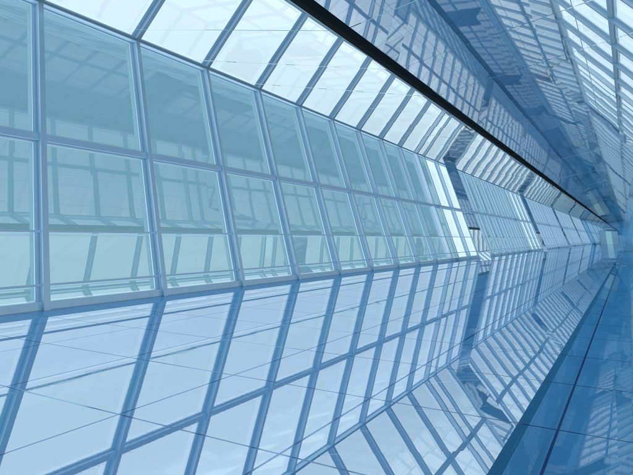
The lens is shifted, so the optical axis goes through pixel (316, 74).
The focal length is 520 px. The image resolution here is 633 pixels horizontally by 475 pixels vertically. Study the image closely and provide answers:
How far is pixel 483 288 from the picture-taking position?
32.0 feet

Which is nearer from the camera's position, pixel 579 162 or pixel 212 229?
pixel 579 162

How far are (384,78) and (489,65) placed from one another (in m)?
1.84

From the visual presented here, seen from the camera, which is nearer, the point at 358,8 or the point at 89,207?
the point at 358,8

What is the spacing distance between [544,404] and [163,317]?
437cm

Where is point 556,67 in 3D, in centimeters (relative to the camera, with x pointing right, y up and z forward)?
(451, 12, 985)

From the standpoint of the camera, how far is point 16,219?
175 feet

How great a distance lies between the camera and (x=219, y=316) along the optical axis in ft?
19.9

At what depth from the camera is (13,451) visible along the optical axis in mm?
2264

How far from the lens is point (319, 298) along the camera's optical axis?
797 cm

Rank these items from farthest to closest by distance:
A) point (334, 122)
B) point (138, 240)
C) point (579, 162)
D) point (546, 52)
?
point (138, 240), point (579, 162), point (334, 122), point (546, 52)

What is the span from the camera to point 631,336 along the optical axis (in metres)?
5.11

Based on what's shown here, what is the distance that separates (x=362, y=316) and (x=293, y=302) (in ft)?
5.03

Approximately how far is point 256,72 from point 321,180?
94.9 feet

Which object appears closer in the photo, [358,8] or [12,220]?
[358,8]

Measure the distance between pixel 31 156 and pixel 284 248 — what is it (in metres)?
32.2

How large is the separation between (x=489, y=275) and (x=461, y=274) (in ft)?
2.35

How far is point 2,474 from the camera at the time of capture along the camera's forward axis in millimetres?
2048

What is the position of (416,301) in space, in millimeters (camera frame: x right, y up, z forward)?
(1477, -3338, 7694)

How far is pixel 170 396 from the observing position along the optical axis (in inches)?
121

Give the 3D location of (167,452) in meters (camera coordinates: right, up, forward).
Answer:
(-0.65, -1.64, 2.27)

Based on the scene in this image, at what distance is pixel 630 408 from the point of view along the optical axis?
9.59 feet

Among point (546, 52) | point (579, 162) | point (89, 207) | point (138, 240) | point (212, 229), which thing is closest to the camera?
point (546, 52)
